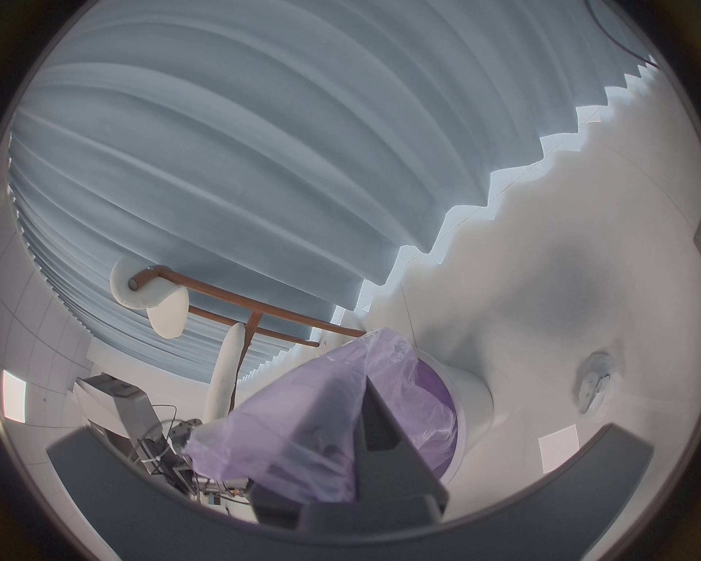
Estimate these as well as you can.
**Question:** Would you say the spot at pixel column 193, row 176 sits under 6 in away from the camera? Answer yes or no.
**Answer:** No

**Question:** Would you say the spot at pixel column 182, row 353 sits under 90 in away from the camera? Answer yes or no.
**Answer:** Yes

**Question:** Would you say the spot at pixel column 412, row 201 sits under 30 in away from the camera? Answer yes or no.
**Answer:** Yes

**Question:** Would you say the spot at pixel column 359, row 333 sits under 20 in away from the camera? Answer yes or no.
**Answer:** No

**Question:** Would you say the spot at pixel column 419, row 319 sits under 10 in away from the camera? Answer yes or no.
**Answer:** No

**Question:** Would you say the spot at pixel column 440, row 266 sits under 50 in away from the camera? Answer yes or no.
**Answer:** Yes

